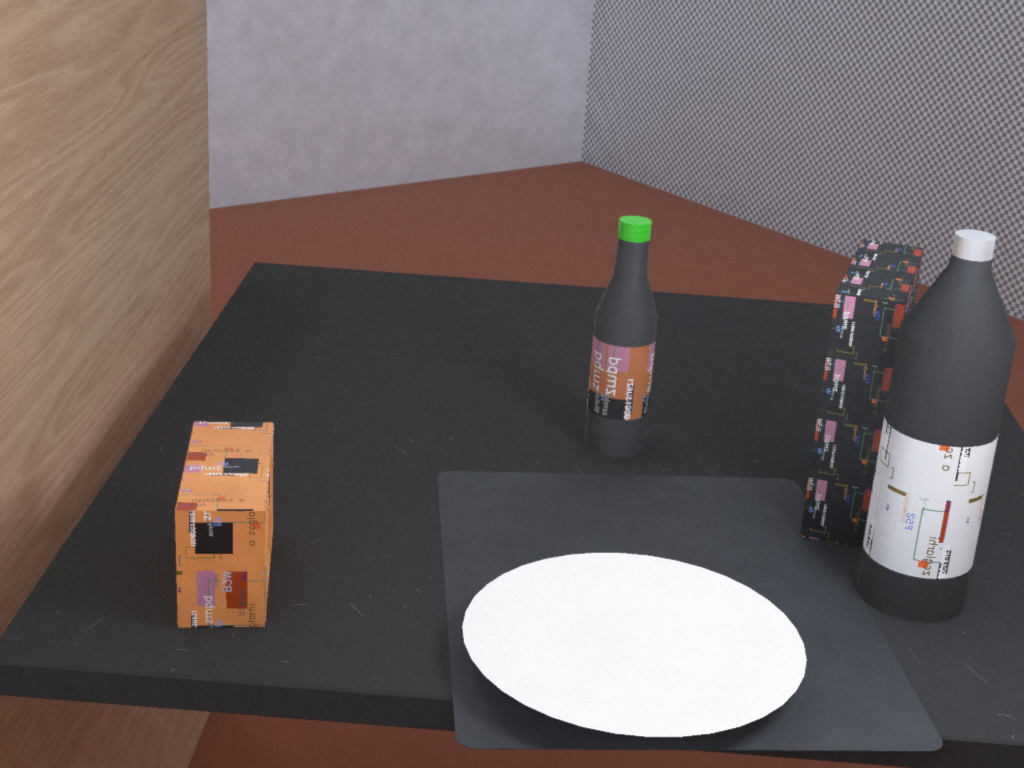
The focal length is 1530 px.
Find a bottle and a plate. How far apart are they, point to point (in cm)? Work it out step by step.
Bottle: at (938, 440), depth ~ 117.2 cm
Plate: at (634, 644), depth ~ 116.4 cm
Difference in the image plane ~ 28.1 cm
Depth difference = 117.2 - 116.4 = 0.8 cm
Total distance = sqrt(difference in the image plane**2 + depth difference**2) = sqrt(28.1**2 + 0.8**2) = 28.1 cm
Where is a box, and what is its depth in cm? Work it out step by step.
Pixel: (225, 526)
Edge pixels: (175, 525), (272, 525)
Span in the image = 272 - 175 = 97 px
Real span ~ 7.6 cm
Distance from the camera = focal length * real span / span in the image = 1530 * 7.6 / 97 = 119.9 cm
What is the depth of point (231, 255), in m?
4.192
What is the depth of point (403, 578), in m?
1.245
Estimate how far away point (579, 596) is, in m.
1.218
